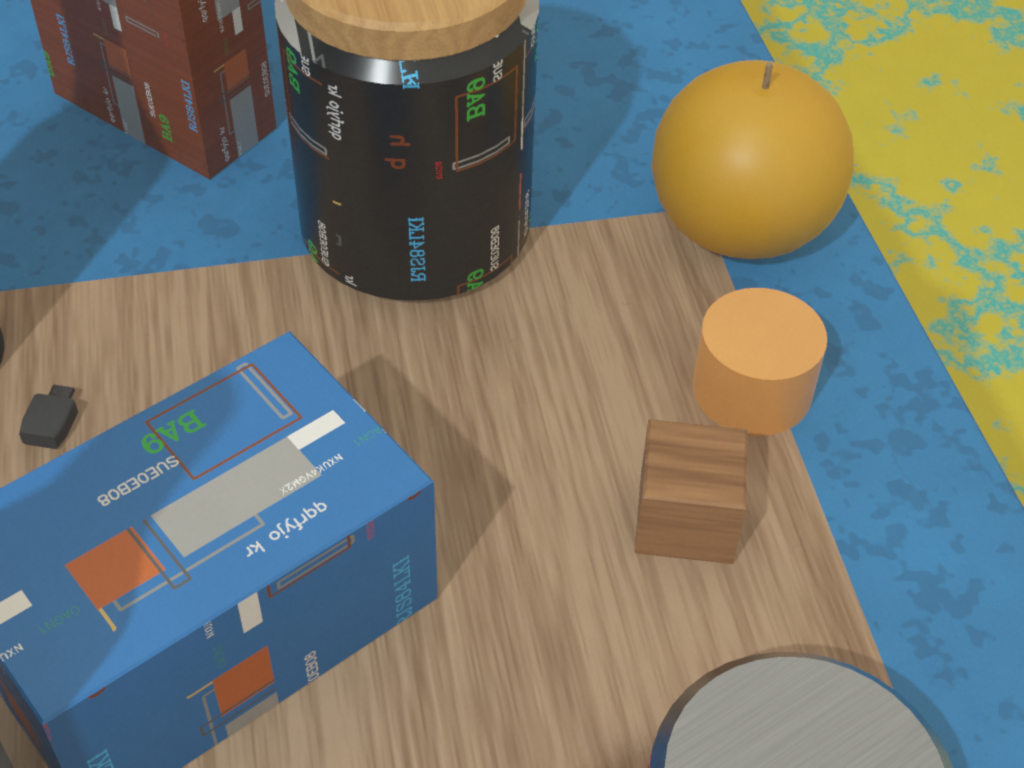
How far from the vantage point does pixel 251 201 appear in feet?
2.00

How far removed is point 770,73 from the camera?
0.55m

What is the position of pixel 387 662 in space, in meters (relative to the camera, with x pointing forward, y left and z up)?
(0.474, 0.039, -0.086)

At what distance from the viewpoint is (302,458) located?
445 mm

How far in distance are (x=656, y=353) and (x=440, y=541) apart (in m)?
0.11

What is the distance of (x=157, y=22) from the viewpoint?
0.57 metres

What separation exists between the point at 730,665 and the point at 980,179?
1305 millimetres

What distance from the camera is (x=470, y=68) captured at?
0.49m

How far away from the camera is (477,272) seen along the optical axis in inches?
22.24

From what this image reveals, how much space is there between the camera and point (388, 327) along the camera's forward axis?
56.5 cm

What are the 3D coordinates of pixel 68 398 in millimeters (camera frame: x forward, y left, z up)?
(530, 154, -5)

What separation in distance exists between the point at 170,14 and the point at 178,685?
0.853 feet

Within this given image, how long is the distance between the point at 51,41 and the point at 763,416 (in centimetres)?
32.7

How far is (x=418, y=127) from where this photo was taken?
19.82 inches

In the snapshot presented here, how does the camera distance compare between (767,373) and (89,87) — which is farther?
(89,87)

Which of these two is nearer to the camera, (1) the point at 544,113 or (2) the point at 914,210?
(1) the point at 544,113

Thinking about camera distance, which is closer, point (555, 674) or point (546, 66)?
point (555, 674)
